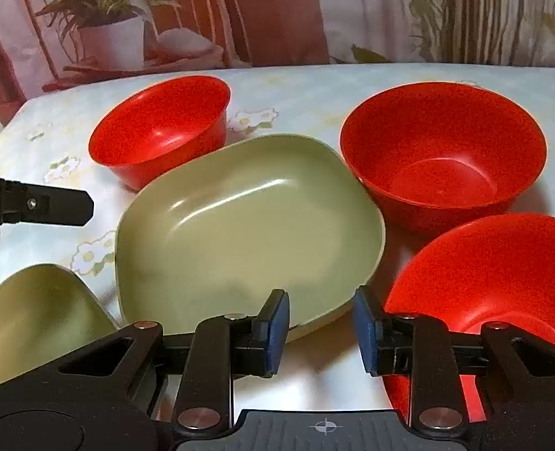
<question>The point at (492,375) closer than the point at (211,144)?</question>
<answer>Yes.</answer>
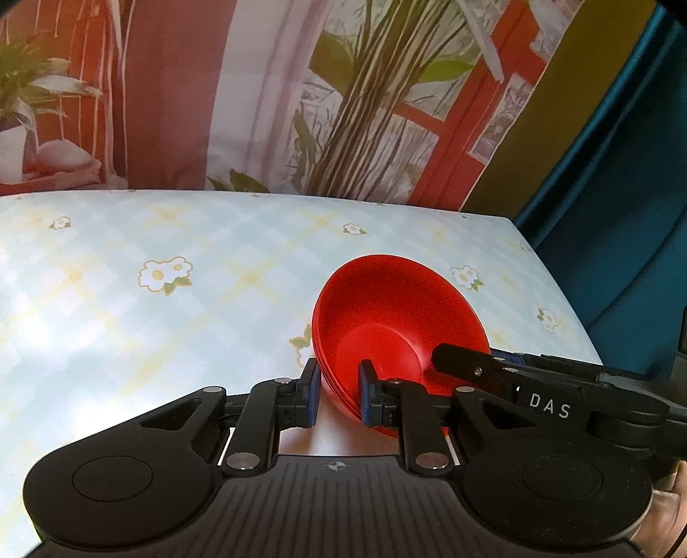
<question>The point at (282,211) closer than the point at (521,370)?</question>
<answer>No.</answer>
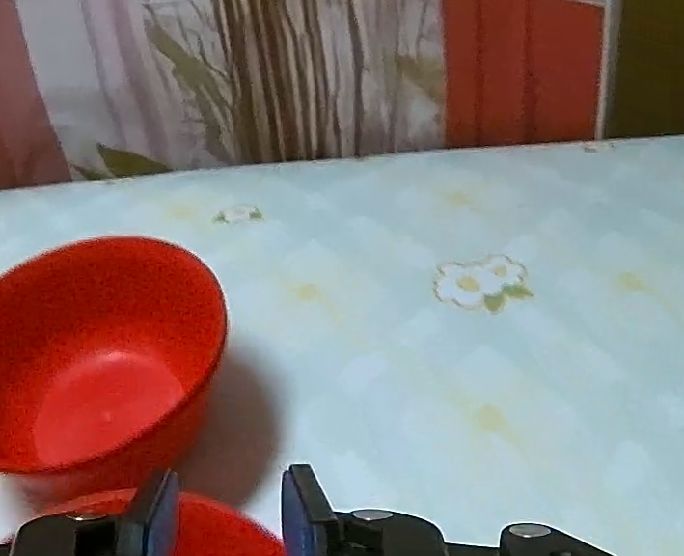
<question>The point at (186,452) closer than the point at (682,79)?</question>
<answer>Yes.</answer>
